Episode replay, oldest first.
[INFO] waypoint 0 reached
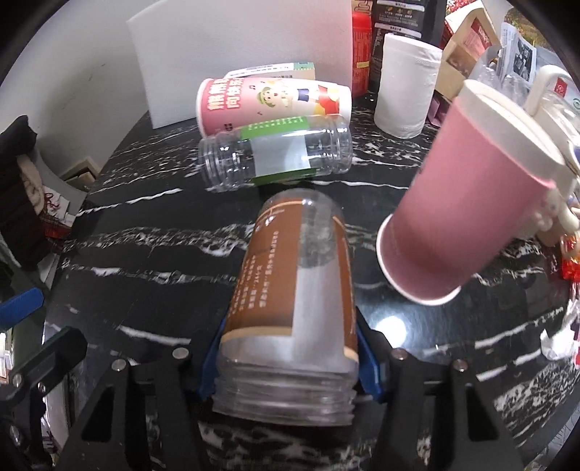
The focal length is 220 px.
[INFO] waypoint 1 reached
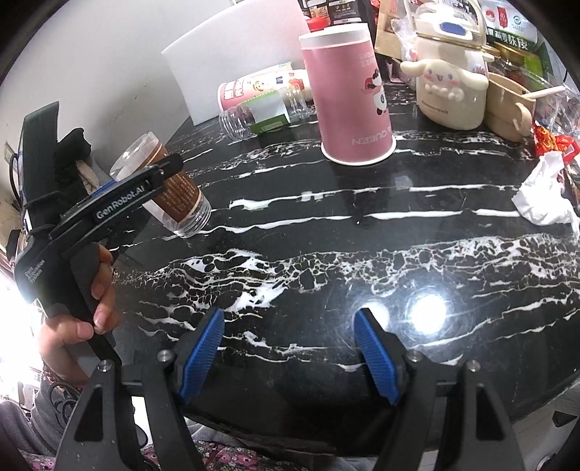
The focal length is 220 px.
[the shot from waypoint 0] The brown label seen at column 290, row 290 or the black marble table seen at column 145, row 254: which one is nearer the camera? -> brown label
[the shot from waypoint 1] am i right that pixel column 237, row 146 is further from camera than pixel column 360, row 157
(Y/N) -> Y.
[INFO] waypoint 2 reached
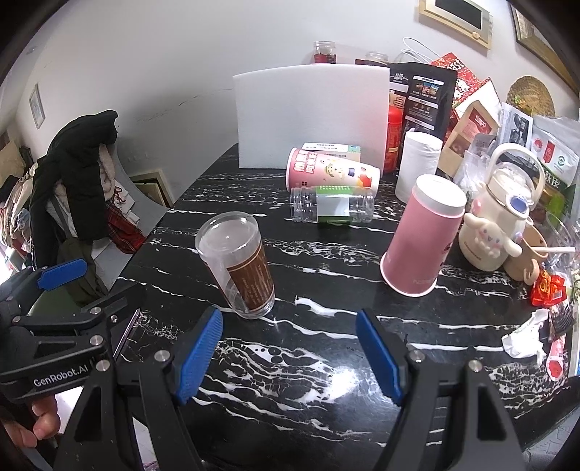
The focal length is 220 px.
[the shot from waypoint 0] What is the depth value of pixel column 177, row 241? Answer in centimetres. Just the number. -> 19.3
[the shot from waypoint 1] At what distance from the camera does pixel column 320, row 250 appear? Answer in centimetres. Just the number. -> 17.8
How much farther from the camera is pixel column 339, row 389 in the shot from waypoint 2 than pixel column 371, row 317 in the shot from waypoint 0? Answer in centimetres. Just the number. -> 4.9
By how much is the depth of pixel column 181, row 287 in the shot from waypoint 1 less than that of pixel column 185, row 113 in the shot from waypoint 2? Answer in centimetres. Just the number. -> 45.0
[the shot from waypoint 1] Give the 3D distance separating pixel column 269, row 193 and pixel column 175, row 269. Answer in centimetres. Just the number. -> 13.4
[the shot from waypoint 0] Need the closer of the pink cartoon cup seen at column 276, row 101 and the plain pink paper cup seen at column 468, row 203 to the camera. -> plain pink paper cup
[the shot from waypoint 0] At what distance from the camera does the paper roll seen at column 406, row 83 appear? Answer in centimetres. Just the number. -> 17.2
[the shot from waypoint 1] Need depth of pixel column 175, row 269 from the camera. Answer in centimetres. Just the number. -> 22.7
